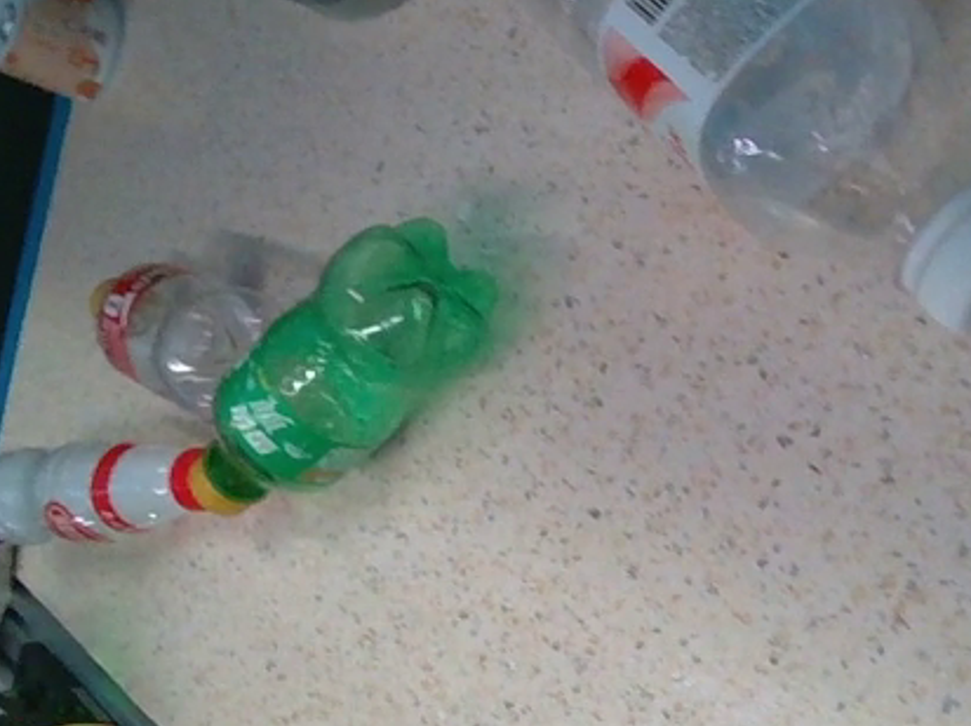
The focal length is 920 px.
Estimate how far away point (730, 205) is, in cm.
22.9
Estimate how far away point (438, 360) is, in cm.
31.4
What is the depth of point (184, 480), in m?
0.415
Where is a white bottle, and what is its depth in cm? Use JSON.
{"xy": [81, 492], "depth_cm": 45.3}
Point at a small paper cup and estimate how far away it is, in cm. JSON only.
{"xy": [48, 31], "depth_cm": 57.4}
